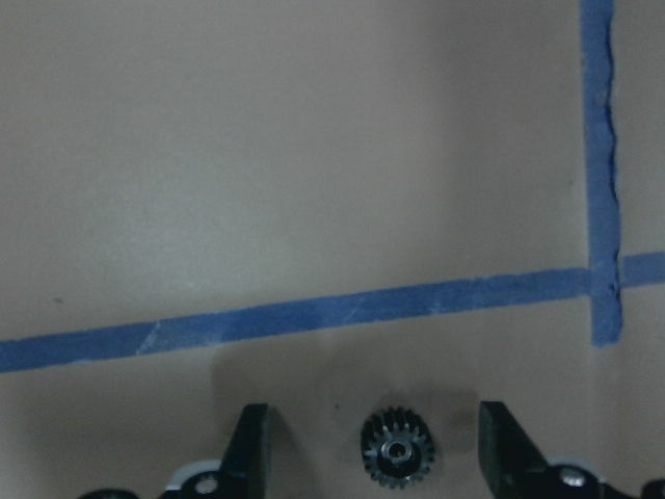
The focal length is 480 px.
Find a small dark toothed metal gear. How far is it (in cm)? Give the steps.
Position in the image: (396, 439)
Opposite edges: (364, 460), (429, 435)
Size in the image = √((429 − 364)² + (460 − 435)²) = 70 px
Actual size ≈ 2.2 cm
Distance from the camera = focal length × actual size ÷ size in the image = 480 × 2.2 ÷ 70 = 15.1 cm
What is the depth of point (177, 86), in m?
0.135
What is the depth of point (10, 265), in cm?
14.2
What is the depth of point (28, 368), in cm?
14.7
